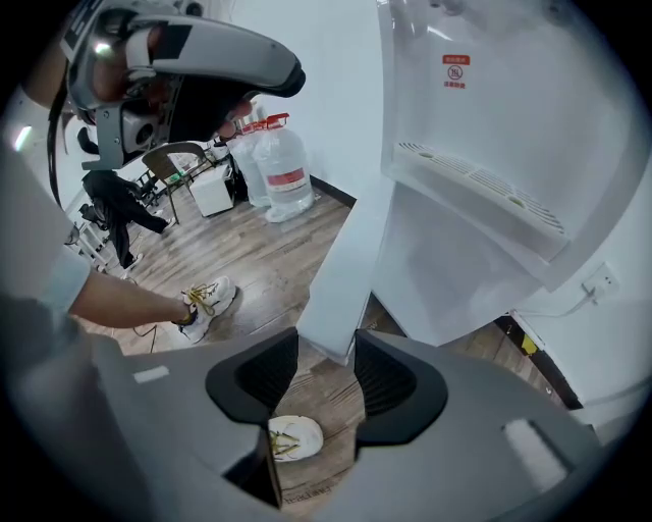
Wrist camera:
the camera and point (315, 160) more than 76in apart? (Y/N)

N

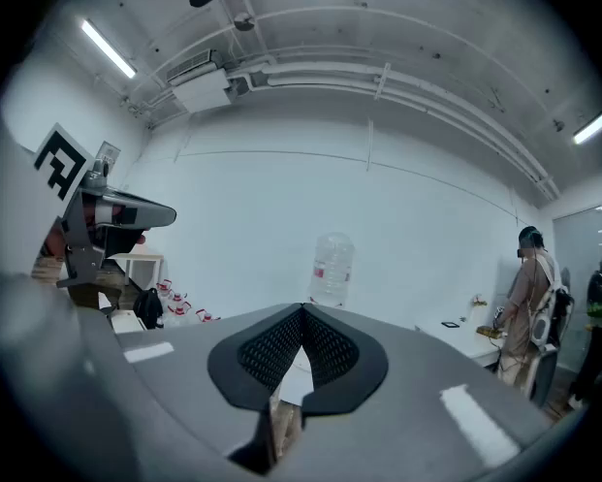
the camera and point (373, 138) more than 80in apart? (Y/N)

N

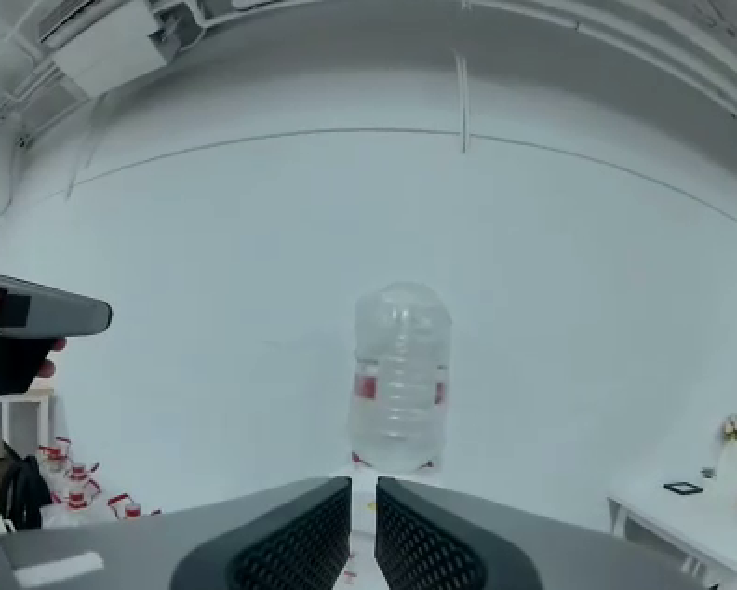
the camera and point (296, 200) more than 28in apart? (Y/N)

Y

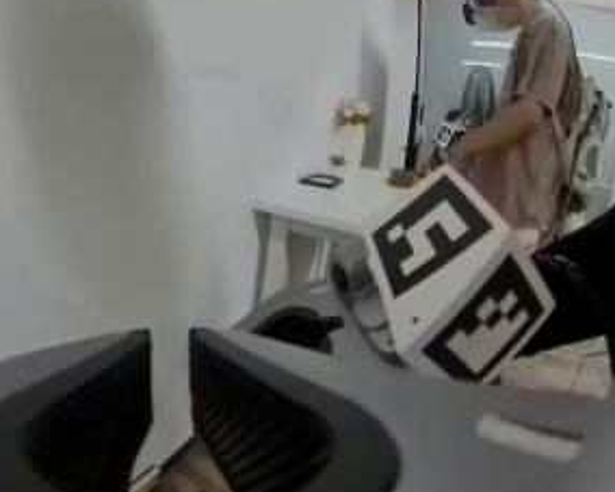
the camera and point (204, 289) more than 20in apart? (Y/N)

Y

